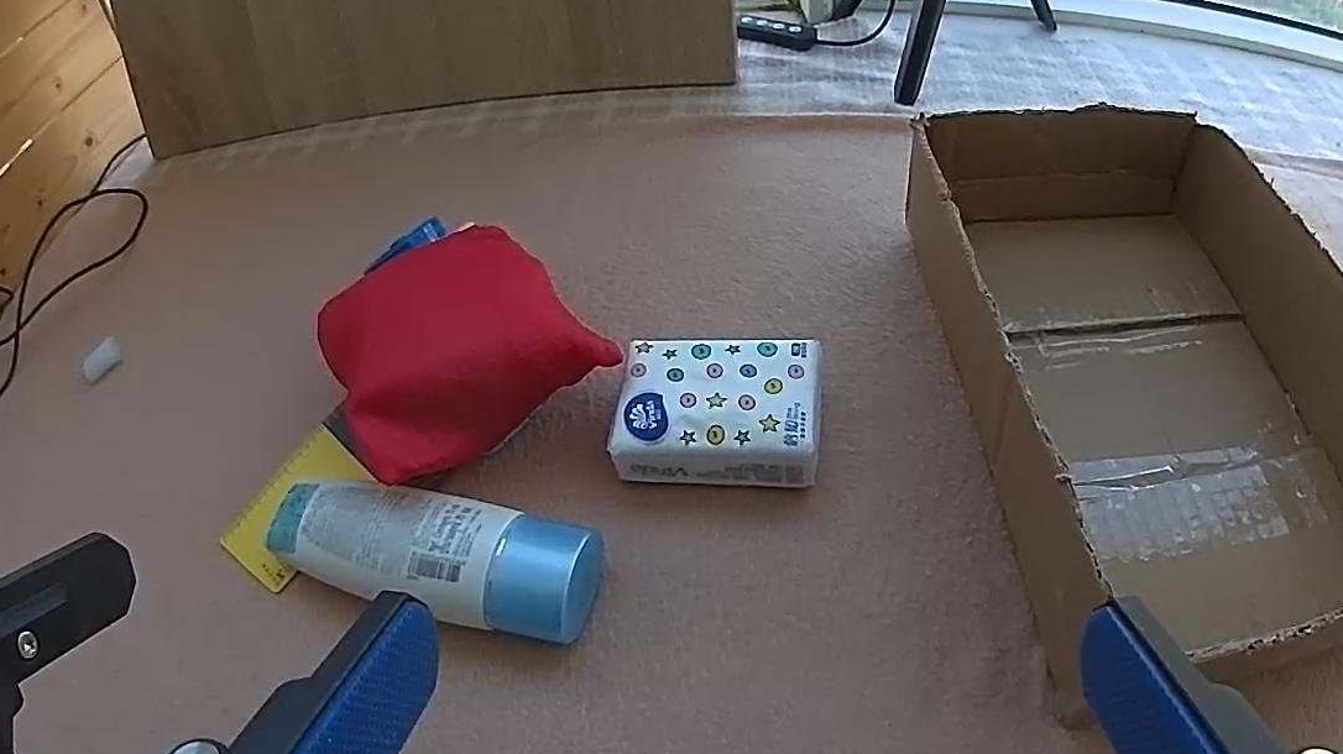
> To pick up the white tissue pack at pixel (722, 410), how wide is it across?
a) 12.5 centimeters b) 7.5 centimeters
b) 7.5 centimeters
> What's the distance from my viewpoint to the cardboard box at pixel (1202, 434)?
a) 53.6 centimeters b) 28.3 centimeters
b) 28.3 centimeters
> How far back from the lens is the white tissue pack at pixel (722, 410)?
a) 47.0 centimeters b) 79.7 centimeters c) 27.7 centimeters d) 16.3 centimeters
c) 27.7 centimeters
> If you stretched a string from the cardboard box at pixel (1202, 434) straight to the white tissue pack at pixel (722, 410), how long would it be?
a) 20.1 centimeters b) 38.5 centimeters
a) 20.1 centimeters
